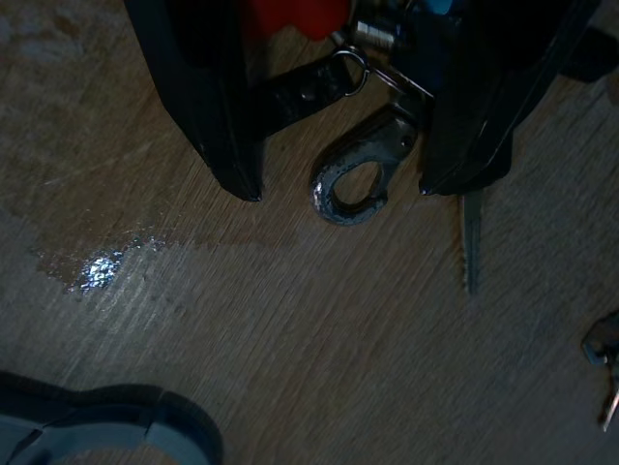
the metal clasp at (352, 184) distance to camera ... 12 cm
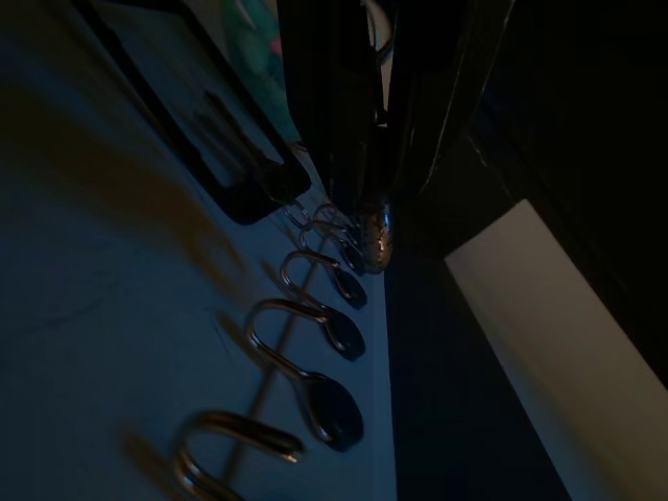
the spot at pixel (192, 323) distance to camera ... 9 cm
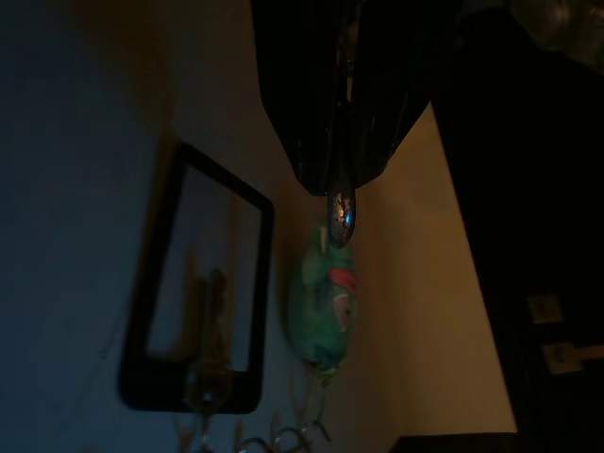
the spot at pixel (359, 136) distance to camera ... 8 cm
